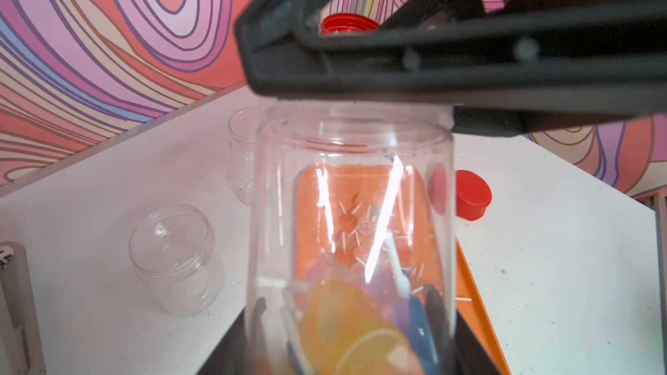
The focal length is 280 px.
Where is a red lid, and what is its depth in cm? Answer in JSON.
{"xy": [473, 191], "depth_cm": 41.5}
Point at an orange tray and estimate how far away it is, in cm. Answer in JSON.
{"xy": [473, 309], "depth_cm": 32.7}
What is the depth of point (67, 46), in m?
0.350
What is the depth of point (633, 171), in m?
0.534
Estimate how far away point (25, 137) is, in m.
0.361
